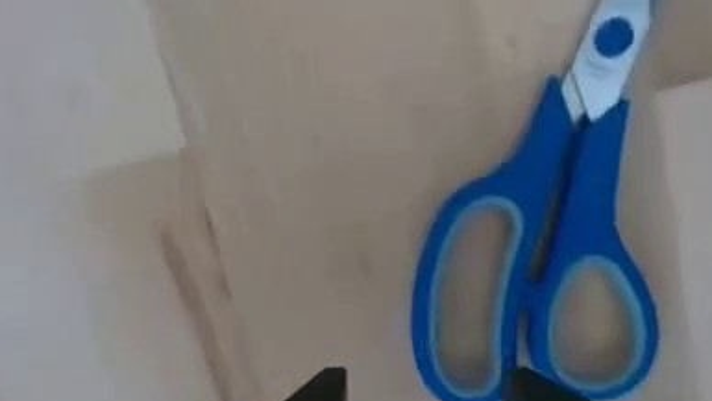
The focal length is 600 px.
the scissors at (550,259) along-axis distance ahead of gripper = 8.6 cm
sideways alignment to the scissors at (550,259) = 4.2 cm to the right
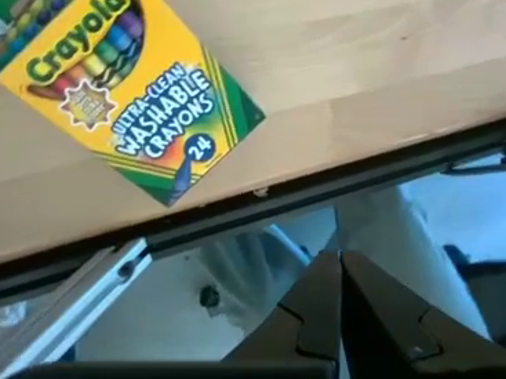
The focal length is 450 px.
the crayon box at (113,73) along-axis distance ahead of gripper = 10.6 cm
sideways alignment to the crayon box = 8.8 cm to the left
